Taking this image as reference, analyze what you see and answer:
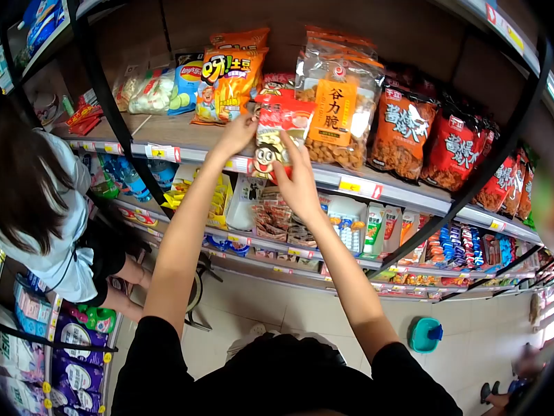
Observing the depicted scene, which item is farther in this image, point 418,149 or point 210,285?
point 210,285

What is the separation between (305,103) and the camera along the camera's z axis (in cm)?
37.2

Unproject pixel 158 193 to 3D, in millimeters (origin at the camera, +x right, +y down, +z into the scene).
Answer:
(-426, -51, 679)

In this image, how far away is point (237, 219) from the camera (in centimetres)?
84.4

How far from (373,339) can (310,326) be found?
1125mm

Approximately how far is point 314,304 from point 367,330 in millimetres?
1153

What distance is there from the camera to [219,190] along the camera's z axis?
686 millimetres

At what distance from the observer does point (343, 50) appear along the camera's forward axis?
0.37m

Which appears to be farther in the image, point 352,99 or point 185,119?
point 185,119

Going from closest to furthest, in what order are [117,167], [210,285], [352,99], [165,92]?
1. [352,99]
2. [165,92]
3. [117,167]
4. [210,285]

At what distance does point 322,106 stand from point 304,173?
0.14 metres

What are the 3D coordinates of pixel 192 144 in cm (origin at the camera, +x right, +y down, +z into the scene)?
(-19.6, -14.7, 45.2)

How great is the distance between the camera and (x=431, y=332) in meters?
1.12

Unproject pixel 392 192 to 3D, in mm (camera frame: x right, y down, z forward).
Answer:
(253, -33, 413)

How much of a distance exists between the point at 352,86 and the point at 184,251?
1.362ft

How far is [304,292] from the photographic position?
1.39 meters

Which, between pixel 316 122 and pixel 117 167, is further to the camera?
pixel 117 167

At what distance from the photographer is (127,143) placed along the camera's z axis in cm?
47.0

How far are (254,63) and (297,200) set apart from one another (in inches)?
13.75

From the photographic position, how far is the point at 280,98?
0.37 metres

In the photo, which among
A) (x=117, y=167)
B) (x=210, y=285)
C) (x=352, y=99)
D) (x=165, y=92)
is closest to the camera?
(x=352, y=99)

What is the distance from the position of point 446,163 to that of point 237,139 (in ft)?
1.41

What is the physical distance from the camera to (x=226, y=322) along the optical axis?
4.055ft
